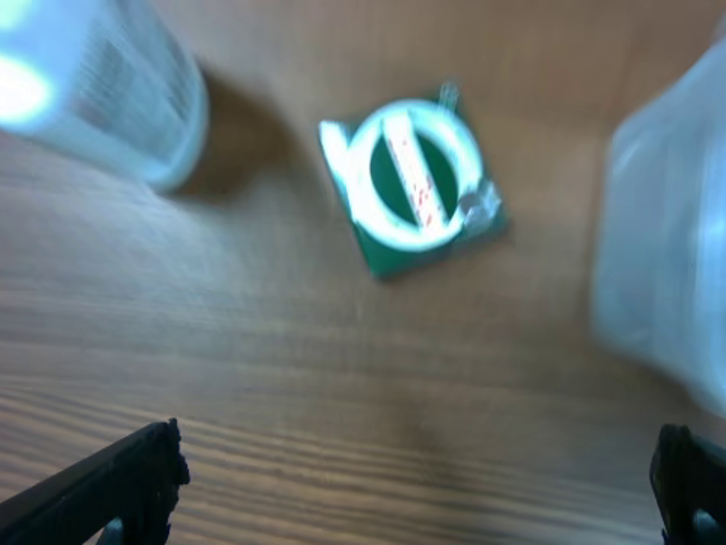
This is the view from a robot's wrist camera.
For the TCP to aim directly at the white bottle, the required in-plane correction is 9.2 centimeters to the left and 6.4 centimeters up.
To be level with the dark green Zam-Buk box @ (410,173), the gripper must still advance 13.1 centimeters.
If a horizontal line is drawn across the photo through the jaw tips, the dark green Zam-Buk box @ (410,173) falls above it.
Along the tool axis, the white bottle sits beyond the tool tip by 6.9 centimeters.
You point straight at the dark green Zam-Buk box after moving 0.3 centimeters to the left and 2.0 centimeters up.
